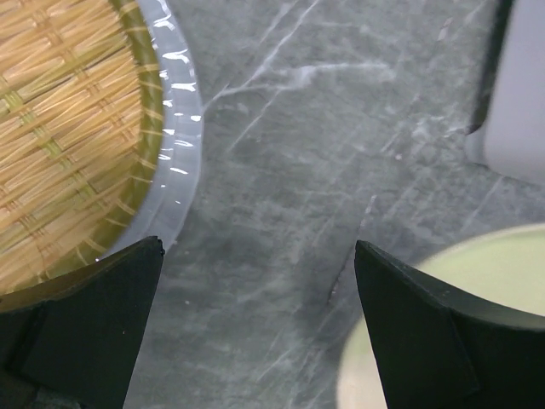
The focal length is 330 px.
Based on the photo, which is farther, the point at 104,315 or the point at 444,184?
the point at 444,184

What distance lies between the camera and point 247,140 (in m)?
0.228

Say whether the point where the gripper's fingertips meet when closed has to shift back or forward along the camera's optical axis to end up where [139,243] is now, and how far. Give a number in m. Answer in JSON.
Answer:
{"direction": "back", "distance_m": 0.018}

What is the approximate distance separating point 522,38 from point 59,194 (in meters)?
0.365

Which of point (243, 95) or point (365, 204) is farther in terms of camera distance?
point (365, 204)

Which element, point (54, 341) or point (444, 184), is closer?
point (54, 341)

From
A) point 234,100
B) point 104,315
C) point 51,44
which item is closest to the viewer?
point 104,315

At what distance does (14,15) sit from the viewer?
0.407 feet

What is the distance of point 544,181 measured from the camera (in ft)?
0.994

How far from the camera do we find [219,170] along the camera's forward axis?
223 millimetres

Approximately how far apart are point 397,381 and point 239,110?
0.588 ft

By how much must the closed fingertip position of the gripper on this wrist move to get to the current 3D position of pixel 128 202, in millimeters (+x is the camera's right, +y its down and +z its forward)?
(-60, -20, 3)

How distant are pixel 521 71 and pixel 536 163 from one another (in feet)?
0.262

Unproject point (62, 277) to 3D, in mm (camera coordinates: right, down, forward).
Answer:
(-61, 21, 96)

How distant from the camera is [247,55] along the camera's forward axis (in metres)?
0.217

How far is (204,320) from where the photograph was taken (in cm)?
23.8

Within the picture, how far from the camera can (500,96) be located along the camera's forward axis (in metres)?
0.305

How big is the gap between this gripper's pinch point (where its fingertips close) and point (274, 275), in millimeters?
117

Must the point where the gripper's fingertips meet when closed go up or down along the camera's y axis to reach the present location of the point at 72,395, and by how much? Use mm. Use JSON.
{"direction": "down", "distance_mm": 31}

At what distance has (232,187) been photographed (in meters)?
0.229

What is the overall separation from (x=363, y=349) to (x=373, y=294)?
0.289 feet

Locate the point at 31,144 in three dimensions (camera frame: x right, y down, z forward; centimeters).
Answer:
(-9.9, -2.6, 13.6)

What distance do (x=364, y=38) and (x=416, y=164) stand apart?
0.413ft

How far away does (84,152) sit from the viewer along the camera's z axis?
5.64 inches

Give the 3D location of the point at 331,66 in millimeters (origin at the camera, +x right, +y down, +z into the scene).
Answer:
(46, -105, 250)

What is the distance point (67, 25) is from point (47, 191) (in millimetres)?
68

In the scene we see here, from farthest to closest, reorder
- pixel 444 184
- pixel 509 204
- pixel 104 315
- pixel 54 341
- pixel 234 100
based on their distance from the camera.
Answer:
1. pixel 509 204
2. pixel 444 184
3. pixel 234 100
4. pixel 104 315
5. pixel 54 341
